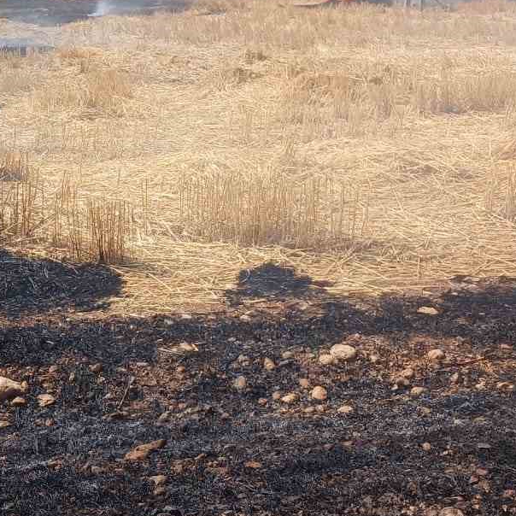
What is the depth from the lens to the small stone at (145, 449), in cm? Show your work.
Opposite edges: (129, 462), (161, 439)
Real size across the view ~ 17.8 cm
Apparent size = sqrt((161 - 129)**2 + (462 - 439)**2) = 39 px
Focal length ~ 890 px
Distance from the camera = focal length * real size / apparent size = 890 * 17.8 / 39 = 406.2 cm
